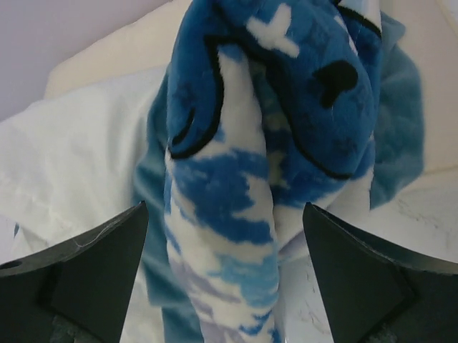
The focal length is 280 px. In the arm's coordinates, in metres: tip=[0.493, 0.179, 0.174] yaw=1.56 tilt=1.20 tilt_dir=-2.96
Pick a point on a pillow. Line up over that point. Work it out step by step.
Pillow: at (122, 58)
Spot straight below the gripper: (240, 215)
Gap right in the image ~ -0.175 m
Gap up in the image ~ 0.212 m
Image right, in the arm's axes = (cos(yaw), sin(yaw)) = (cos(1.56), sin(1.56)) = (0.011, 1.000)
Image up, in the arm's axes = (-sin(yaw), cos(yaw)) = (-1.000, 0.011)
Move = gap right * image right + gap up * image up = -0.175 * (0.011, 1.000) + 0.212 * (-1.000, 0.011) = (-0.214, -0.173) m
Target = tip + move = (0.493, 0.179) + (-0.214, -0.173) = (0.279, 0.006) m
Distance to move = sqrt((-0.214)**2 + (-0.173)**2) = 0.275 m
Lined up already (within 0.02 m)? 0.275 >= 0.02, so no
